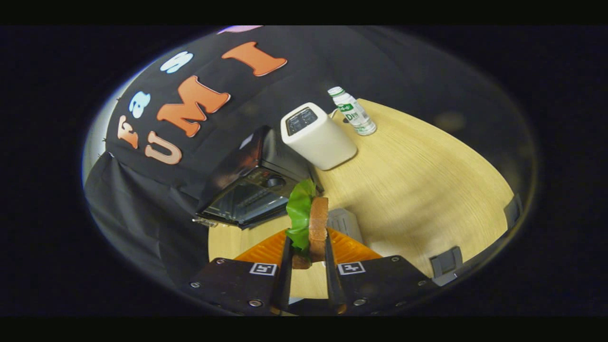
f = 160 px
How far away does pixel (363, 231) sit from the point where this was shot?
1. 58 cm
2. 26 cm
2
Estimate the true distance between pixel (206, 139) and pixel (382, 217).
1. 93 cm
2. 46 cm
3. 65 cm
1
Please report the distance between the lens and pixel (206, 139).
1. 174 cm
2. 113 cm
3. 74 cm
3
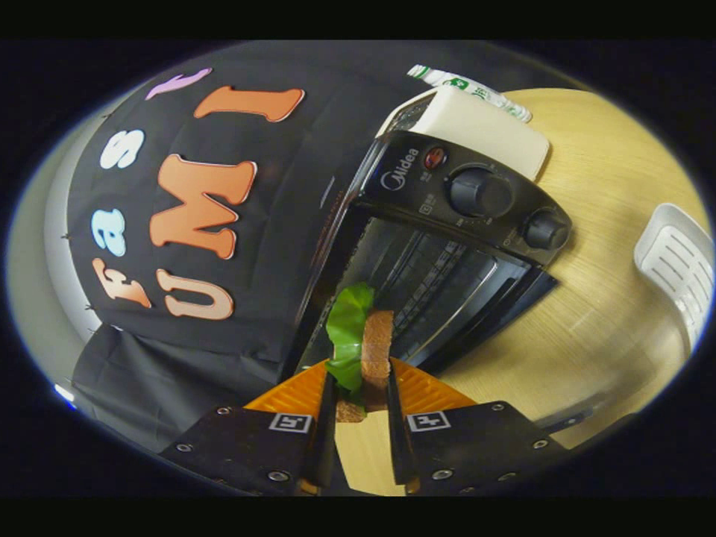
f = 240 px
How far away does pixel (278, 395) sit from the point where this was shot?
1. 9 cm
2. 6 cm
1
Estimate the true distance between pixel (215, 165) and pixel (539, 159).
1. 128 cm
2. 74 cm
2
Please report the distance between the lens and pixel (510, 127).
1. 36 cm
2. 17 cm
2
